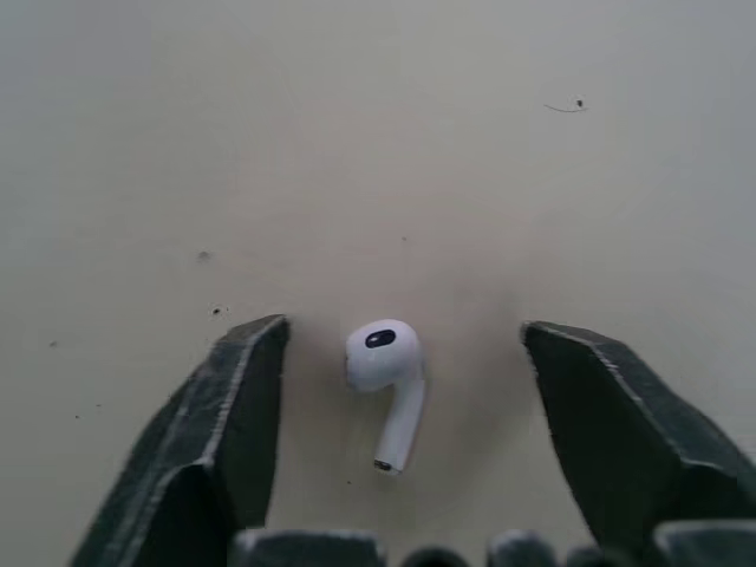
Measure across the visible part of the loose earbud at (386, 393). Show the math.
True size ≈ 3.4 cm
Endpoints: (382, 320), (392, 472)
Apparent size = √((392 − 382)² + (472 − 320)²) = 152 px
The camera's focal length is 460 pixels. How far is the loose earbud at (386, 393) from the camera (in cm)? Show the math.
Distance = focal length × true size ÷ apparent size = 460 × 3.4 ÷ 152 = 10.3 cm
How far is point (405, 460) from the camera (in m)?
0.106
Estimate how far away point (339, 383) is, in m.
0.108
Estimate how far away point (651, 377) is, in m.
0.071
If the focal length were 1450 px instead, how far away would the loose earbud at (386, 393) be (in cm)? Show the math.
Distance = focal length × true size ÷ apparent size = 1450 × 3.4 ÷ 152 = 32.4 cm
